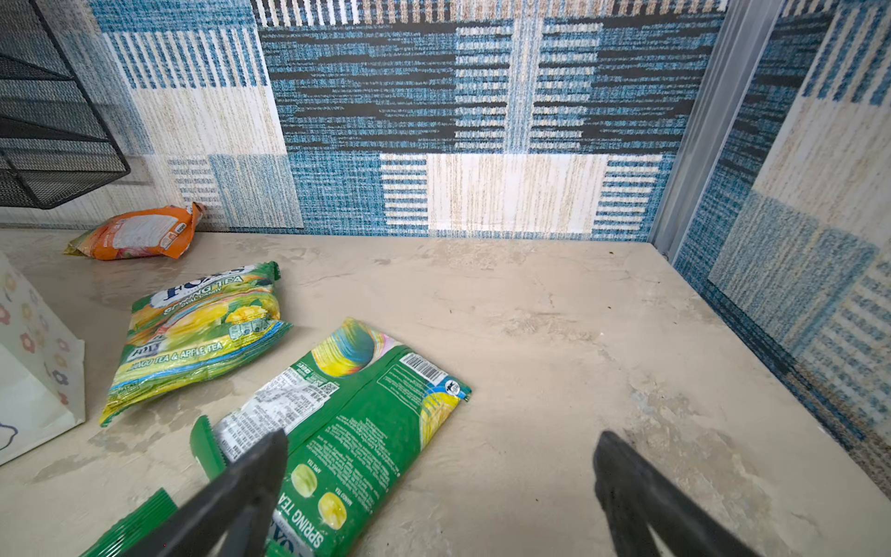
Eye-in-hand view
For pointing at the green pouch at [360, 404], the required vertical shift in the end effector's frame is down.
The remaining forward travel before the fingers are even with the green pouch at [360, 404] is 9.5 centimetres.
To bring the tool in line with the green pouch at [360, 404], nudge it left.
